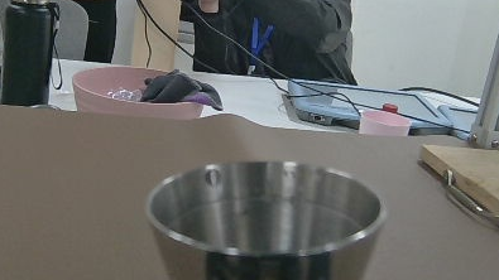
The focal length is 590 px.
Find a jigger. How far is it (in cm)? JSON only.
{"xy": [267, 242], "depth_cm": 13.0}
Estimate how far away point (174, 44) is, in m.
1.265
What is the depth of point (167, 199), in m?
0.128
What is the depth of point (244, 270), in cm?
10.2
